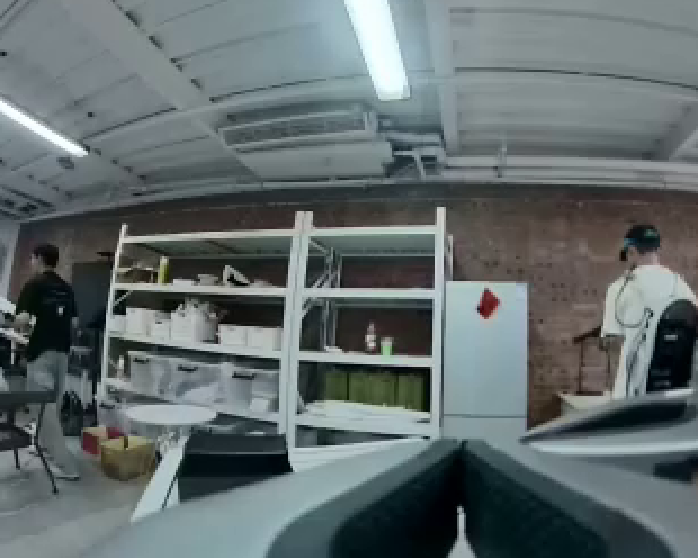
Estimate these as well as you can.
Input: Can you tell how far the box at pixel <244, 455> is from the camera? Give it in meters. Roughly is fine.
Output: 0.8 metres
Input: is point <233, 259> further away than 2 metres from cam
Output: Yep
Input: Can you estimate how far point <235, 331> is from point <368, 363>? Give it in meters. Roughly is fine.
Output: 1.0 metres
Input: So which is further, point <368, 363> or point <235, 331>?
Output: Point <235, 331>
Input: Tell me the distance from the camera to point <602, 289>. Give it in meters. Roughly is fine.
Output: 2.3 metres
Input: Estimate how far from the lens point <343, 385> is. Give it in meters. Roughly is fine.
Output: 2.5 metres
Input: What's the camera depth reading for point <260, 246>? Give it in meters. Roughly is fine.
Output: 3.0 metres
Input: Using depth, how far is point <602, 289> from the box at pixel <244, 455>? Give it in meters. Roughly is fine.
Output: 2.8 metres
